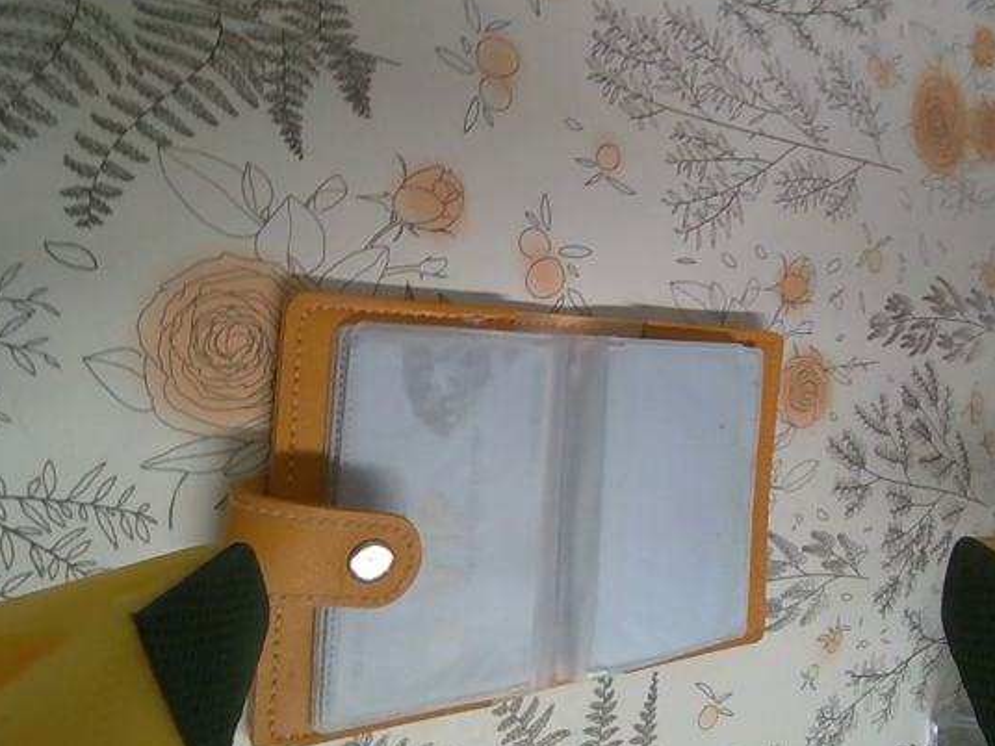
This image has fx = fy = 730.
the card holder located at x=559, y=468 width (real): 10 centimeters
